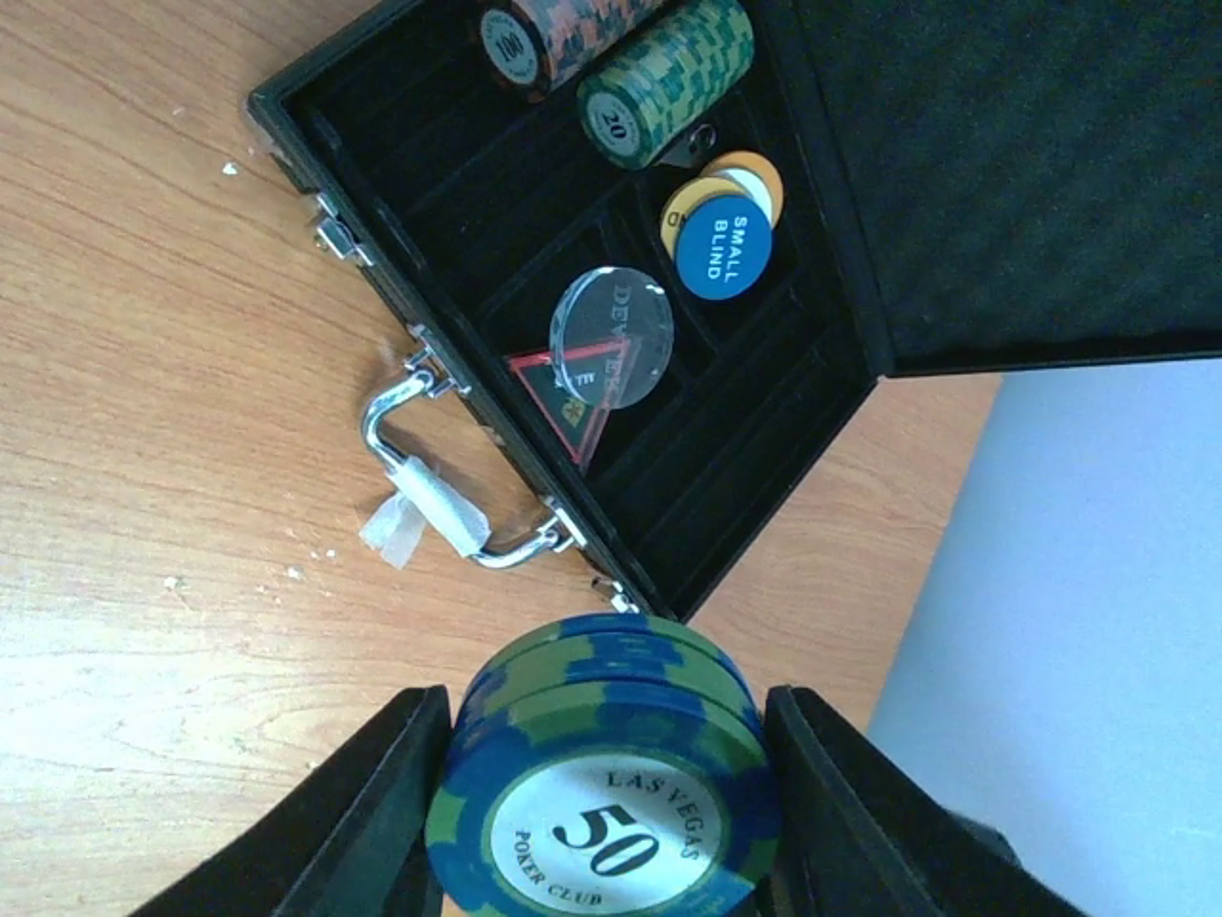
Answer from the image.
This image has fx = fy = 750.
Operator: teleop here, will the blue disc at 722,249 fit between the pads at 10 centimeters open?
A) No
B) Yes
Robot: B) Yes
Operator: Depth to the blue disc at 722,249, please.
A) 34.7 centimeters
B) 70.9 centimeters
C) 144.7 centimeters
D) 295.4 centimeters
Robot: A) 34.7 centimeters
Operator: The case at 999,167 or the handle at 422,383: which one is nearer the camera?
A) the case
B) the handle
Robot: B) the handle
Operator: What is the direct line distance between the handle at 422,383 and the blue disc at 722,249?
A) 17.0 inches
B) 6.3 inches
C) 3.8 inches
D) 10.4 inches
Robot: B) 6.3 inches
